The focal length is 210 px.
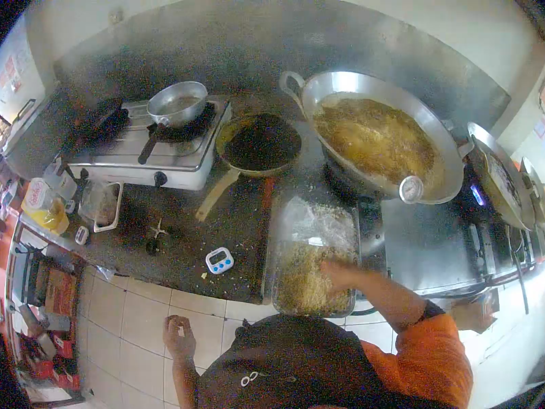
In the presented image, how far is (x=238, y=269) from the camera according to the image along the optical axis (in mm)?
529

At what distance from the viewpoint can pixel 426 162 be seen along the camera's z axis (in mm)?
459

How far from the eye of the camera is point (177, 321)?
38.4cm

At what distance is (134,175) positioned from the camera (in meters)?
0.545

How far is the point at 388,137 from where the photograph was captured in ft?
1.598

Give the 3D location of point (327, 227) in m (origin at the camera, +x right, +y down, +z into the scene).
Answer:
(0.155, 0.066, 0.578)

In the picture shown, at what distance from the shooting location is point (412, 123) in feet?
1.788

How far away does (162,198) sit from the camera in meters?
0.566

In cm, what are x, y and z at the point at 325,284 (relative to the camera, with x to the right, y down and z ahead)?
(13.3, 20.2, 49.0)

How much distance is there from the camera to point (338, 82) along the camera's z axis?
58.0 cm

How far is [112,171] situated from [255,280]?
22.74 inches

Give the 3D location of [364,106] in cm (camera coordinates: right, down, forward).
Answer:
(28.7, -30.8, 55.9)

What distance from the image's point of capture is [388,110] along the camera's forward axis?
0.563 meters
